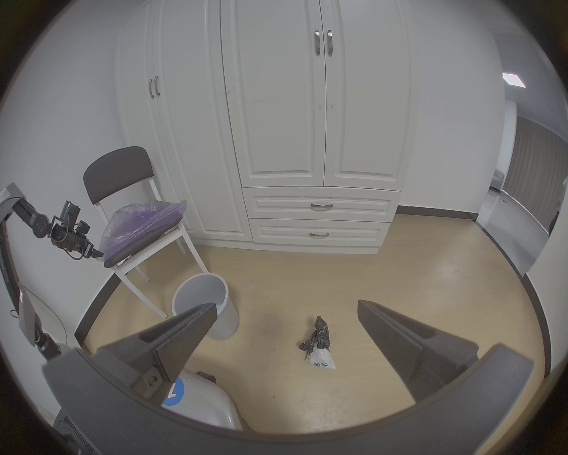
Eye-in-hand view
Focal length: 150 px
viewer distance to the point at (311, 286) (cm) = 77
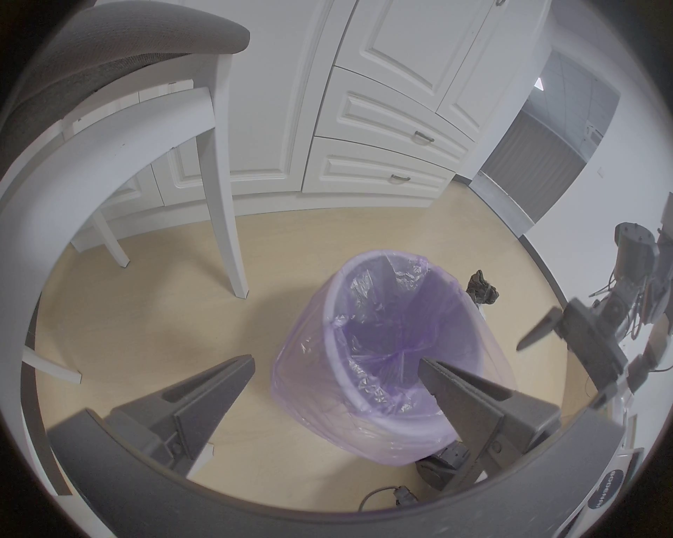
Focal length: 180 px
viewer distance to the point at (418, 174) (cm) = 69
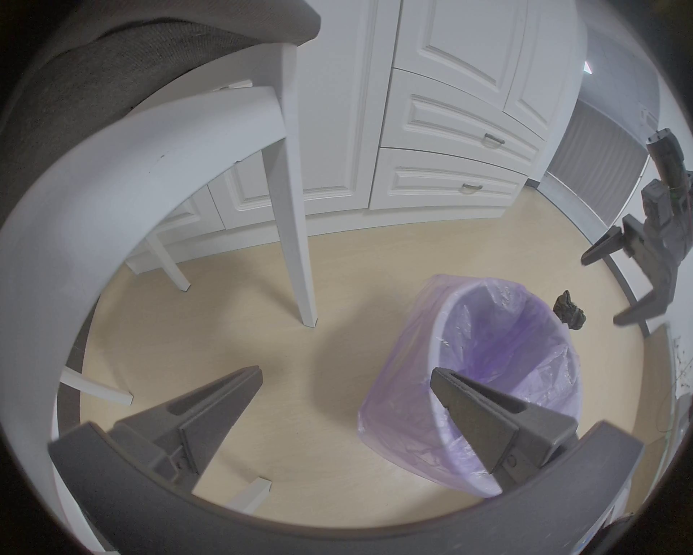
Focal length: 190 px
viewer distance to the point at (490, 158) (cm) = 47
